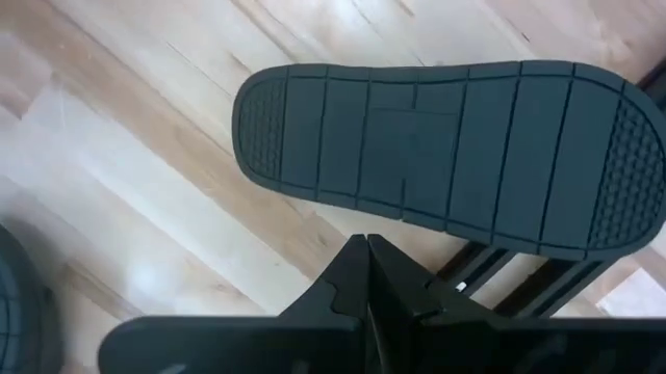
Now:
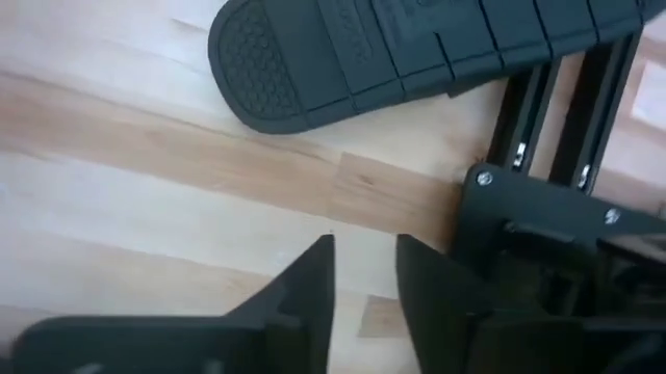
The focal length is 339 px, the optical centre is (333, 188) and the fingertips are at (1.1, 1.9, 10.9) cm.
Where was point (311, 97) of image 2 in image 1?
[289, 173]
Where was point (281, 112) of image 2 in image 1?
[264, 172]
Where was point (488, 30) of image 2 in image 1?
[447, 202]
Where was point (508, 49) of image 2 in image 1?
[455, 222]
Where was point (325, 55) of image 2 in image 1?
[313, 150]
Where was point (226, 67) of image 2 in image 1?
[242, 114]
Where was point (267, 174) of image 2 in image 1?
[246, 198]
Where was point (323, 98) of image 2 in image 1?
[296, 179]
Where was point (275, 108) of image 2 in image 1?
[261, 166]
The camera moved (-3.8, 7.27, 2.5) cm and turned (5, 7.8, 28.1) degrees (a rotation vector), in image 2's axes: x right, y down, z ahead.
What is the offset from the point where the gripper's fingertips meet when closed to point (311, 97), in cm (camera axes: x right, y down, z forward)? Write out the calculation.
Match in image 1: (289, 173)
Lens distortion: small
With the camera's turn undone = (289, 173) rotated by (-5, -7.8, -28.1) degrees = (248, 236)
Parallax in y = 236 - 97 = 139 px
Pixels from centre = 236 - 188 = 48 px
Depth = (focal length × move down - pixels from centre × move ahead) / parallax = (339 × 7.27 - 48 × 2.5) / 139 = (2464.53 - 120) / 139 = 2344.53 / 139 = 16.9 cm
Right of the camera = (x - centre x) × depth / focal length = (311 - 333) × 16.9 / 339 = -1.1 cm
Down from the camera = (y - centre y) × depth / focal length = (97 - 188) × 16.9 / 339 = -4.5 cm
Offset = (right, down, depth) - fingertips = (-1.1, -4.5, 16.9) - (1.1, 1.9, 10.9) = (-2.2, -6.4, 6.0) cm
If I closed now, would that point be between the fingertips? no
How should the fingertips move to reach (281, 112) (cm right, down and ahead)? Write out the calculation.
Match in image 1: (264, 172)
Lens distortion: small
With the camera's turn undone = (264, 172) rotated by (-5, -7.8, -28.1) degrees = (224, 248)
Parallax in y = 248 - 112 = 136 px
Pixels from centre = 248 - 188 = 60 px
Depth = (focal length × move down - pixels from centre × move ahead) / parallax = (339 × 7.27 - 60 × 2.5) / 136 = (2464.53 - 150) / 136 = 2314.53 / 136 = 17.0 cm
Right of the camera = (x - centre x) × depth / focal length = (281 - 333) × 17.0 / 339 = -2.6 cm
Down from the camera = (y - centre y) × depth / focal length = (112 - 188) × 17.0 / 339 = -3.8 cm
Offset = (right, down, depth) - fingertips = (-2.6, -3.8, 17.0) - (1.1, 1.9, 10.9) = (-3.7, -5.7, 6.1) cm
If I closed now, would that point be between the fingertips? no
